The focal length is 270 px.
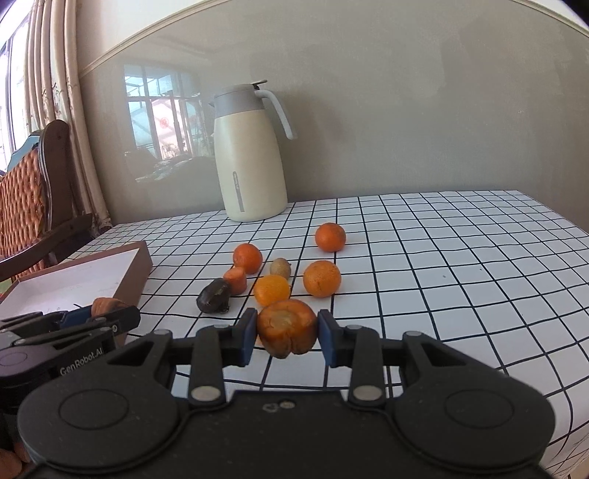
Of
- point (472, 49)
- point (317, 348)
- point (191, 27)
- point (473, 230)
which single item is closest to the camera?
point (317, 348)

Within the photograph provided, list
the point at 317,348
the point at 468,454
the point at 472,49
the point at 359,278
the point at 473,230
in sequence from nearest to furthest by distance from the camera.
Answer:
the point at 468,454 → the point at 317,348 → the point at 359,278 → the point at 473,230 → the point at 472,49

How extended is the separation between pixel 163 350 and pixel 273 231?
40.2cm

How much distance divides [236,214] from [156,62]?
0.49 m

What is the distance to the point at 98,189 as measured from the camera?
2.339ft

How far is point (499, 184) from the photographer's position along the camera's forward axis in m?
0.52

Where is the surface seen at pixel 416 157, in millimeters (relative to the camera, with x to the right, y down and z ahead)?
(285, -209, 542)

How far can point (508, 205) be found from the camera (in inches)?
16.36

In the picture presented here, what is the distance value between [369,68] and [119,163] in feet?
2.38

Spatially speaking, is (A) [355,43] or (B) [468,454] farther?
(A) [355,43]

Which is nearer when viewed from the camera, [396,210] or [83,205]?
[396,210]

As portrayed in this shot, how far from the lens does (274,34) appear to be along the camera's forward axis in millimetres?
479

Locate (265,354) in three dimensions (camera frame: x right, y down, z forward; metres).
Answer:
(-0.019, 0.086, 0.218)

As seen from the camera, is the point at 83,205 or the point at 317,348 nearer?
the point at 317,348

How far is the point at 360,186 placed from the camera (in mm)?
596

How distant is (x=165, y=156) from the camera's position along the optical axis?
65.4 cm

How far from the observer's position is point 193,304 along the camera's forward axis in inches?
11.92

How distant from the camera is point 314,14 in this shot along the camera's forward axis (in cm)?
44.1

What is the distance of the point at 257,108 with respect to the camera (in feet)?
1.53

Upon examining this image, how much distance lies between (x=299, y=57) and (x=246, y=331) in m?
0.60

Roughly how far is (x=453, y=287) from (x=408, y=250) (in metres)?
0.10

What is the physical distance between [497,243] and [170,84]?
771 mm

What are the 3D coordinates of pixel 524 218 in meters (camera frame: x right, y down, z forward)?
(0.423, -0.058, 0.355)
